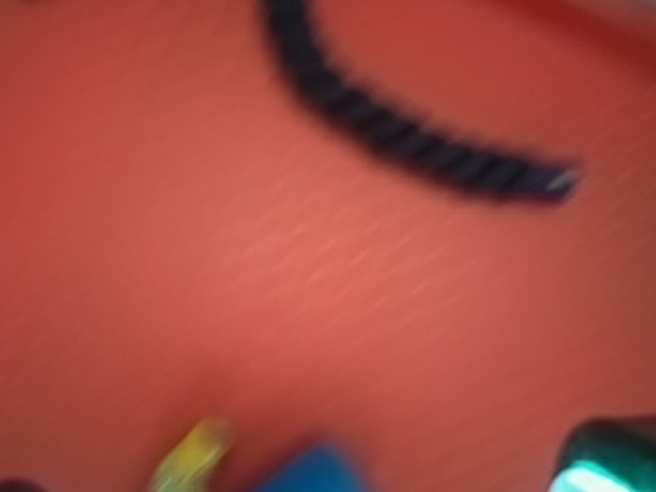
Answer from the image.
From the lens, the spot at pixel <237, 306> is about 210 mm away.
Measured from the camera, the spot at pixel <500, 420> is 212 mm away.
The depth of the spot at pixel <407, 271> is 216 mm.
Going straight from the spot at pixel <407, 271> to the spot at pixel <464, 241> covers 23 mm.
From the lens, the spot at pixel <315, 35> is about 212 mm away.
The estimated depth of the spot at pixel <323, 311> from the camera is 212 mm.
